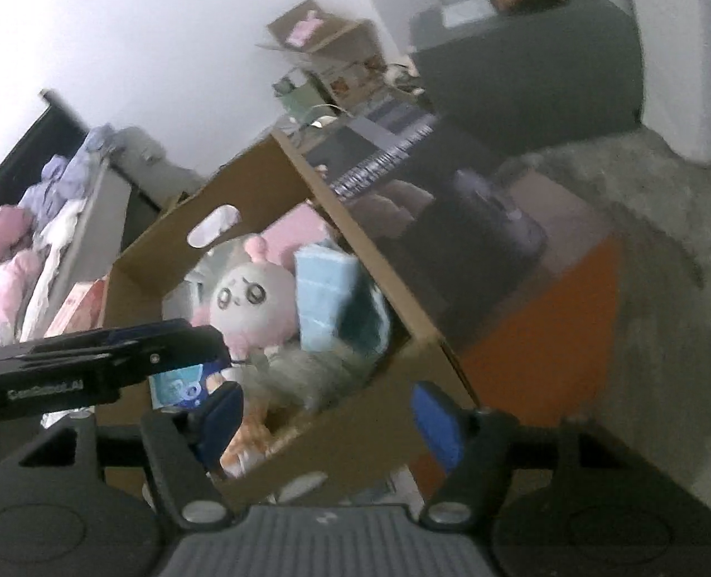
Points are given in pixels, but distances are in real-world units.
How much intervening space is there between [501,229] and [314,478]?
0.355 metres

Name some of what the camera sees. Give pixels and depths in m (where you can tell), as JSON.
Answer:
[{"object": "plush", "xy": [248, 299], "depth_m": 0.363}, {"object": "box", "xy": [371, 262]}, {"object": "cloth", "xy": [304, 371]}]

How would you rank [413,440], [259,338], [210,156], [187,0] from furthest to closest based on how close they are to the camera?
[210,156]
[187,0]
[259,338]
[413,440]

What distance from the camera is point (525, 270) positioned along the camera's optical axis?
1.394 ft

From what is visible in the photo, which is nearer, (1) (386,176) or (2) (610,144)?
(1) (386,176)

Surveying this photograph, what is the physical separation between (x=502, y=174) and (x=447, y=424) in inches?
19.83

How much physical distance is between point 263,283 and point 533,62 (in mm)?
921

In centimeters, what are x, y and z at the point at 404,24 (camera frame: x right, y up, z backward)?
(21.0, 104.8, -142.3)

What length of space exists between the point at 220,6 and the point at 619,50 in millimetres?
1681

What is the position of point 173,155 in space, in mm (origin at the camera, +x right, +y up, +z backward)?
(-920, 695, -1933)

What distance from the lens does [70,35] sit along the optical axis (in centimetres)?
134.8

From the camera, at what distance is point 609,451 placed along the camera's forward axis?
7.2cm

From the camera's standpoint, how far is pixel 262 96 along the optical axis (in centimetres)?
192.5

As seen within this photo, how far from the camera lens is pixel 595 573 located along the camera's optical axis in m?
0.041

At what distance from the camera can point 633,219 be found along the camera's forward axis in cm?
84.1

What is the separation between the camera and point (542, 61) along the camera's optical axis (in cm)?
86.0

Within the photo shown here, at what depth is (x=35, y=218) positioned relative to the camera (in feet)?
4.874

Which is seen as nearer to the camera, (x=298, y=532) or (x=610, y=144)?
(x=298, y=532)
